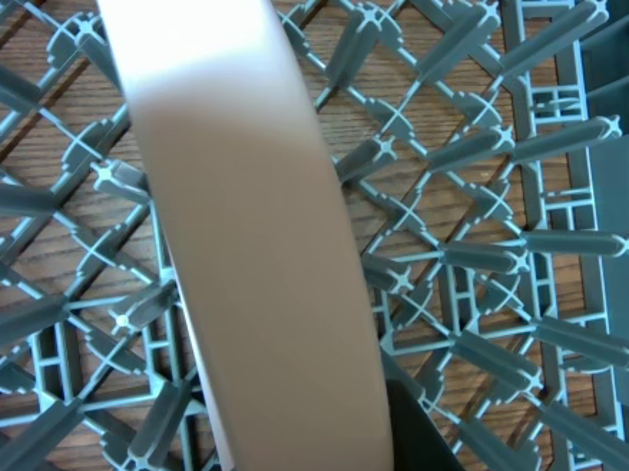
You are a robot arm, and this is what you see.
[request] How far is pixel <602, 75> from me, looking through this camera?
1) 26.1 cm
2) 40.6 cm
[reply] 1
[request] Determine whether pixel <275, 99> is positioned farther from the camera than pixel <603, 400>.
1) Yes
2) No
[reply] 2
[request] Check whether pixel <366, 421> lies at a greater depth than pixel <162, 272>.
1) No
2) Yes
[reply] 1
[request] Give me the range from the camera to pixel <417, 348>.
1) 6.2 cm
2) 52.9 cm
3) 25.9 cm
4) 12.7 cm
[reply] 3
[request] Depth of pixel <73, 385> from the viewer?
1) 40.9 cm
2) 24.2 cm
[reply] 2
